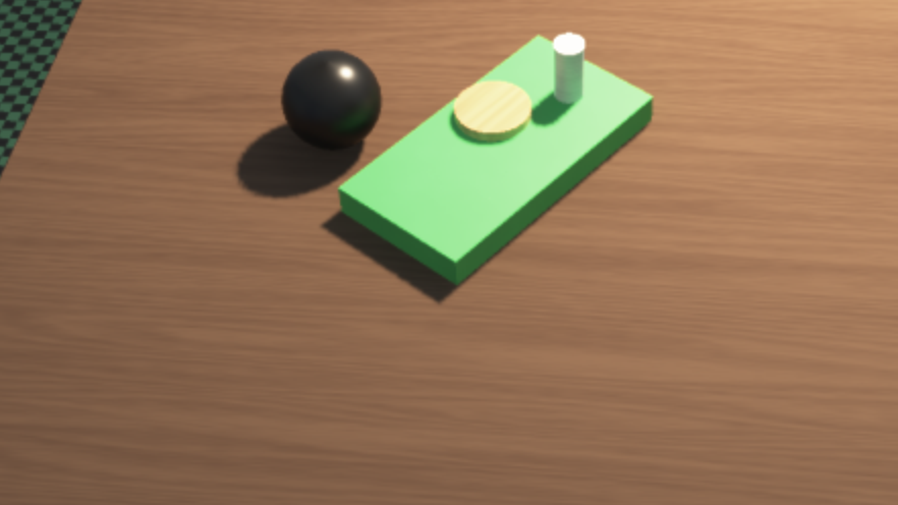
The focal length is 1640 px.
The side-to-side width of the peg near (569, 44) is 21 mm.
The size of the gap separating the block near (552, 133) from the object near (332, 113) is 21 mm.
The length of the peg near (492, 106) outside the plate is 8 mm.
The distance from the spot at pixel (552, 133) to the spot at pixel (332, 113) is 145 mm.
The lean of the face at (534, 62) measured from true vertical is 90 deg.
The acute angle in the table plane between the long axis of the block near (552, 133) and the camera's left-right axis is 47 deg.
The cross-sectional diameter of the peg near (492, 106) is 51 mm.
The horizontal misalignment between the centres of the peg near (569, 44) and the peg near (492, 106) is 56 mm.
